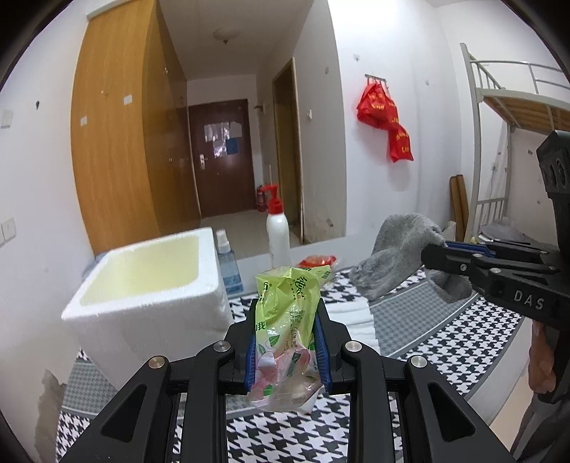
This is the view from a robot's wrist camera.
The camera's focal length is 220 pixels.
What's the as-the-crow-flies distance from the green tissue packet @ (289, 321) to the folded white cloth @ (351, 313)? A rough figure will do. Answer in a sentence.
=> From the green tissue packet @ (289, 321) to the folded white cloth @ (351, 313) it is 27 centimeters.
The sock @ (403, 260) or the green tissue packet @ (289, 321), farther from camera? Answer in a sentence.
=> From the camera's viewpoint, the farther of the sock @ (403, 260) and the green tissue packet @ (289, 321) is the sock.
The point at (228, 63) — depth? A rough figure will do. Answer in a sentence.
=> The distance between the lens and the point at (228, 63) is 226 centimeters.
